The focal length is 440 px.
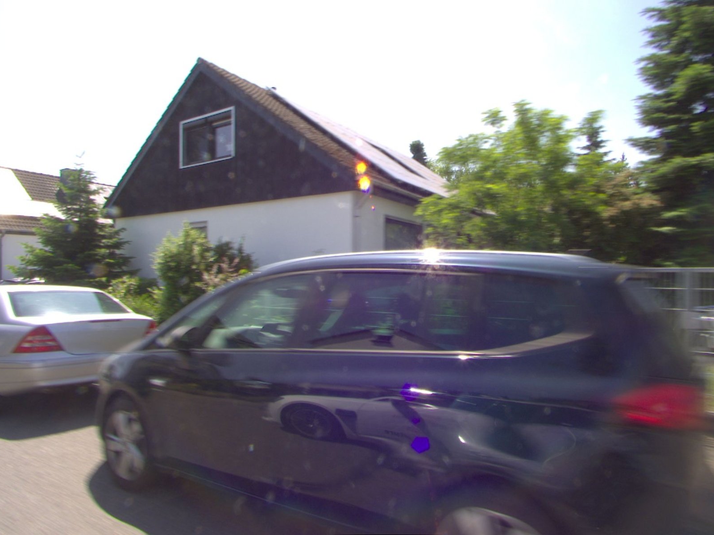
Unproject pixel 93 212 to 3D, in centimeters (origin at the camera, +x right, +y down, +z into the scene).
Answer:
(-798, -158, 1386)

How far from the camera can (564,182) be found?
8474 millimetres

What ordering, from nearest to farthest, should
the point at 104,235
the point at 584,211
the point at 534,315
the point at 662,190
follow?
the point at 534,315, the point at 584,211, the point at 662,190, the point at 104,235

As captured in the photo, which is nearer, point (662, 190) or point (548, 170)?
point (548, 170)

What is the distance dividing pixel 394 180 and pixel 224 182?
4619mm

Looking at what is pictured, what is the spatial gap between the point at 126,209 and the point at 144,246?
1.43m

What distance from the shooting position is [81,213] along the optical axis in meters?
13.7

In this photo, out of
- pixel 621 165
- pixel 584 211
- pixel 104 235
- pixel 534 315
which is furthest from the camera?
pixel 104 235

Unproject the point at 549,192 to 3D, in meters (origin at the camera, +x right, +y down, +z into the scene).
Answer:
(3.92, -1.46, 8.70)

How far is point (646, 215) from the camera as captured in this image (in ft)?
31.0

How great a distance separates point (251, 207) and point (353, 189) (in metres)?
3.37

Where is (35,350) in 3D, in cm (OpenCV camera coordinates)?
(-336, 85, 481)

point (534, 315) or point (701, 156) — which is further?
point (701, 156)

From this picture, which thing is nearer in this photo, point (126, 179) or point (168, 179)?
point (168, 179)

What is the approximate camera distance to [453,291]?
7.25 ft

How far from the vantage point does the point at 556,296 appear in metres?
1.85

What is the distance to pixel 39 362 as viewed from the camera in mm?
4791

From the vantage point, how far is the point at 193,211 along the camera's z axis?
13.2m

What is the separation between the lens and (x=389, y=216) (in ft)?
37.0

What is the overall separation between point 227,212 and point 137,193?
4367mm

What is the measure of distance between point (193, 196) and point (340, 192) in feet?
17.1

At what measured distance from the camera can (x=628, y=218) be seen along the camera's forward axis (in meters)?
9.51

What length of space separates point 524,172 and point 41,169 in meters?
28.9
